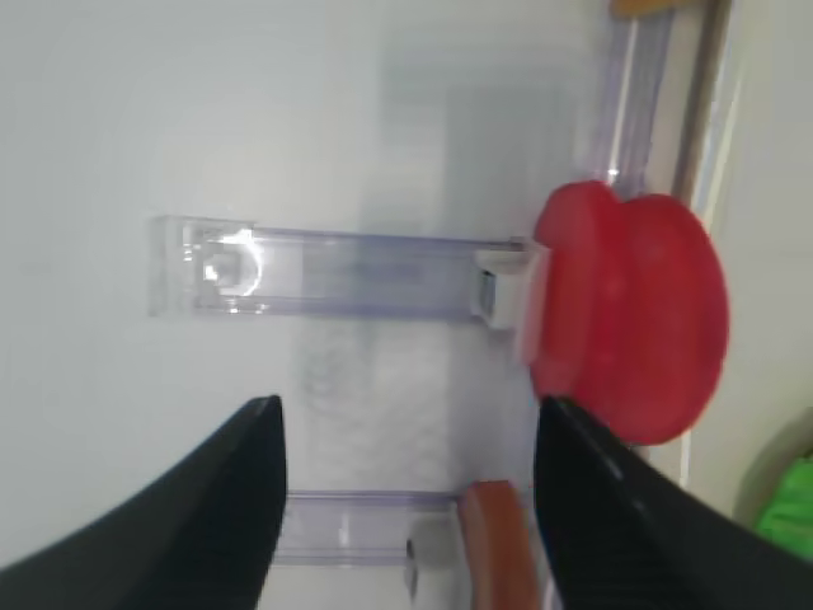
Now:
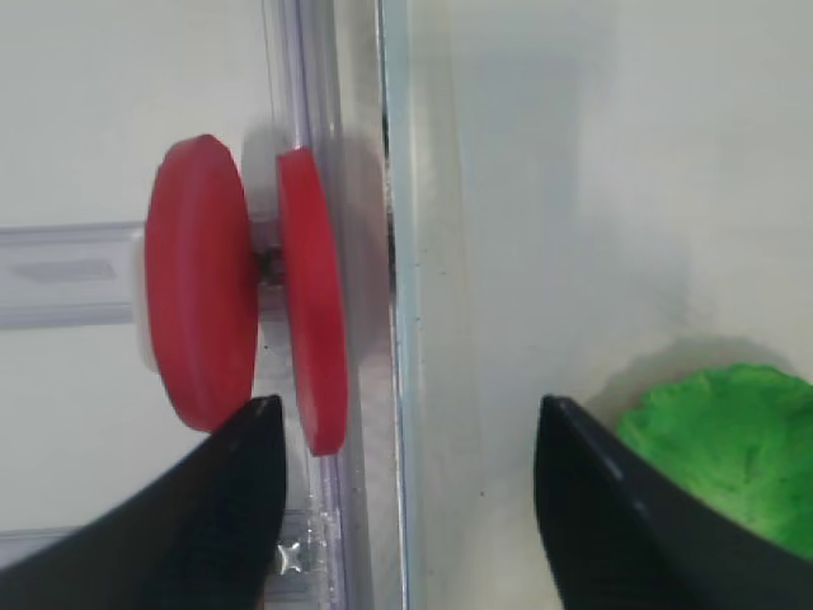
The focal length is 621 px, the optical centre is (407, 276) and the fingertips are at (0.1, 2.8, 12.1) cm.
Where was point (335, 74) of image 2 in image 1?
[651, 129]
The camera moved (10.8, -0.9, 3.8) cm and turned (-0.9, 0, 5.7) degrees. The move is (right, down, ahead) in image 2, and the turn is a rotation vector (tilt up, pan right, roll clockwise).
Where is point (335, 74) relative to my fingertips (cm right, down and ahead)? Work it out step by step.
Match in image 1: (651, 129)
Lens distortion: small
With the camera's turn undone = (651, 129) rotated by (0.9, 0, -5.7) degrees = (636, 95)
Disparity in x = 636 - 335 = 301 px
Pixels from centre = 636 - 407 = 229 px
Depth = (focal length × move right - pixels from centre × move ahead) / disparity = (621 × 10.8 - 229 × 3.8) / 301 = (6706.8 - 870.2) / 301 = 5836.6 / 301 = 19.4 cm
Right of the camera = (x - centre x) × depth / focal length = (335 - 407) × 19.4 / 621 = -2.2 cm
Down from the camera = (y - centre y) × depth / focal length = (74 - 276) × 19.4 / 621 = -6.3 cm
From the fingertips = (right, down, depth) - fingertips = (-2.2, -6.3, 19.4) - (0.1, 2.8, 12.1) = (-2.3, -9.1, 7.3) cm
Is that point where the fingertips would close? no
